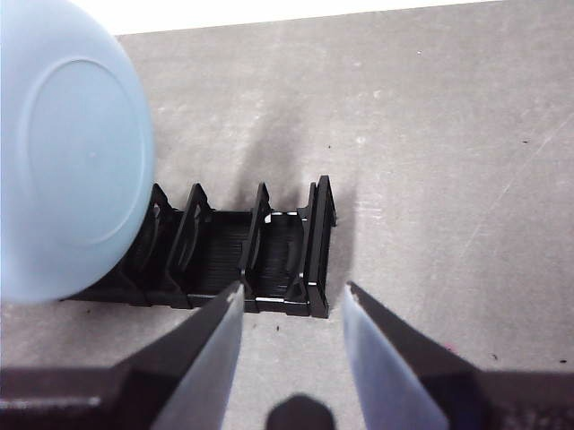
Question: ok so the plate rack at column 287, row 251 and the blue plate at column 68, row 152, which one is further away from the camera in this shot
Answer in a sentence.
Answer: Out of the plate rack at column 287, row 251 and the blue plate at column 68, row 152, the one further from the camera is the plate rack.

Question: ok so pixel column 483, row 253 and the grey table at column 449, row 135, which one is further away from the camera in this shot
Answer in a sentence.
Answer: Out of pixel column 483, row 253 and the grey table at column 449, row 135, the one further from the camera is the grey table at column 449, row 135.

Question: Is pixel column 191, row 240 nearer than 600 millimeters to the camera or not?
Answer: yes

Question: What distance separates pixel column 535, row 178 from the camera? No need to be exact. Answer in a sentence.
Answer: The camera is separated from pixel column 535, row 178 by 43 centimeters.

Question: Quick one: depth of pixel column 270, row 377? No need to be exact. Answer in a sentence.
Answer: Pixel column 270, row 377 lies at roughly 37 centimeters from the camera.

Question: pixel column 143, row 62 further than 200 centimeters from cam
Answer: no

